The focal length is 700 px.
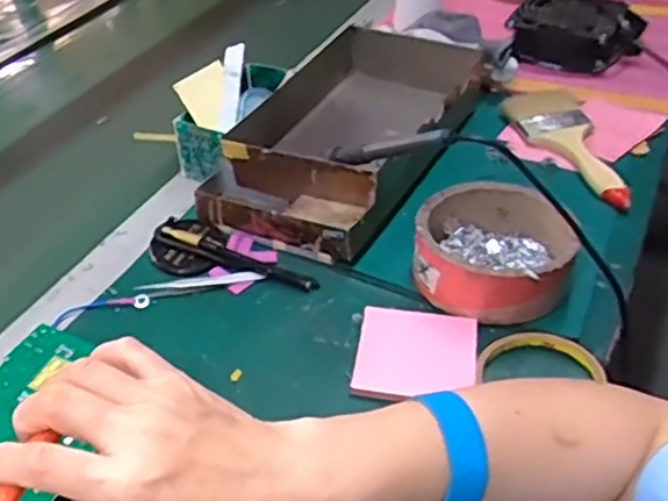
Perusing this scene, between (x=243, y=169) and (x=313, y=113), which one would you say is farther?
(x=313, y=113)

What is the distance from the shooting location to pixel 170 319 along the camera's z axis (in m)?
0.57

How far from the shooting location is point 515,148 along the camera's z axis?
77.3 centimetres

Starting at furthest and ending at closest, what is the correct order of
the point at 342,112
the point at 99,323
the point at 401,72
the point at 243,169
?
1. the point at 401,72
2. the point at 342,112
3. the point at 243,169
4. the point at 99,323

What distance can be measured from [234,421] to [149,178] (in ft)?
1.63

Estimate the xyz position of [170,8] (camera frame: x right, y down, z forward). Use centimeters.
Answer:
(-31.1, -45.4, 132.7)

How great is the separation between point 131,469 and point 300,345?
1.002 feet

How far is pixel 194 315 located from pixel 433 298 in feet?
0.64

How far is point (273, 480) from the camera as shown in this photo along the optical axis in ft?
0.88

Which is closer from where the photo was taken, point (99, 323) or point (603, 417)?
point (603, 417)

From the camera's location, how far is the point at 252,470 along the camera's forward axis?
0.27 meters

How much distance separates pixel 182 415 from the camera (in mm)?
268

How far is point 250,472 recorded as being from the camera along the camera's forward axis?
0.874 feet

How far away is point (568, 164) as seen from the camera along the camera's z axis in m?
0.74

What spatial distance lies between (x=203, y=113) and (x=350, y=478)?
1.642 feet

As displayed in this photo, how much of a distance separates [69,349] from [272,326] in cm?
15.9

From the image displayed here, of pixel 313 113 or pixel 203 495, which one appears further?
pixel 313 113

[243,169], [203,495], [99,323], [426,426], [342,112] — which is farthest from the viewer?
[342,112]

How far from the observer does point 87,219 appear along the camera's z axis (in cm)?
67.4

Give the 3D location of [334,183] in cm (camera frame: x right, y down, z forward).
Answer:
(-0.1, -5.8, 62.1)

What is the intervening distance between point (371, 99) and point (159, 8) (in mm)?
749

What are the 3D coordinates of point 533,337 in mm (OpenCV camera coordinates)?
(146, 65, 538)

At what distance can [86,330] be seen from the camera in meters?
0.55
